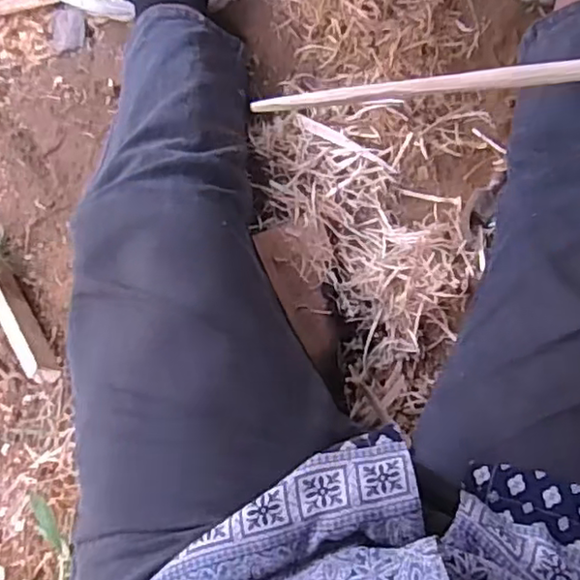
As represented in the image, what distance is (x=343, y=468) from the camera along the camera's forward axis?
396 millimetres

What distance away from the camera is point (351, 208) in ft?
2.41

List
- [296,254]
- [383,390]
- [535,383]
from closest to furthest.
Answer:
1. [535,383]
2. [383,390]
3. [296,254]

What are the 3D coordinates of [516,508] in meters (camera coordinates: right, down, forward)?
(0.152, 0.146, 0.424)

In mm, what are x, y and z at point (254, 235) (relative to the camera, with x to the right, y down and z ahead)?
(-40, -63, 721)

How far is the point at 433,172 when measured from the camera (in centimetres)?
73.9

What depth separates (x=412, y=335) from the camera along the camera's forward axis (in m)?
0.66

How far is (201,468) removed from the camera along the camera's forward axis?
0.47 metres

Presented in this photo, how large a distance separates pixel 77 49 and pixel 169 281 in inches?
24.84

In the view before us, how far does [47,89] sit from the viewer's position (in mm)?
975

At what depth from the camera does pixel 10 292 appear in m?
0.79

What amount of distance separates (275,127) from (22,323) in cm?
38.1

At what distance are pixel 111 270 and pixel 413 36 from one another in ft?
1.60

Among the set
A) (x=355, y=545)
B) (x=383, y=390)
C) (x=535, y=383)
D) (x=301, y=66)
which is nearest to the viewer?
(x=355, y=545)

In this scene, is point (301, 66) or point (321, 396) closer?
point (321, 396)

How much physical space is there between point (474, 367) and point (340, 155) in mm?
347

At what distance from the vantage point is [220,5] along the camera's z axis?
0.84 m

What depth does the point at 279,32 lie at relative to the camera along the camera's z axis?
2.744ft

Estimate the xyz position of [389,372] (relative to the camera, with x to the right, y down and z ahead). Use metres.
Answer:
(0.103, 0.083, 0.646)

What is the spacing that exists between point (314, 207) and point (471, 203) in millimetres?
181

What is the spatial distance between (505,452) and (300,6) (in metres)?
0.63

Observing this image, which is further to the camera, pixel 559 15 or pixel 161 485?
pixel 559 15

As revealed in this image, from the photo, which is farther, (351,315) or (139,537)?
(351,315)
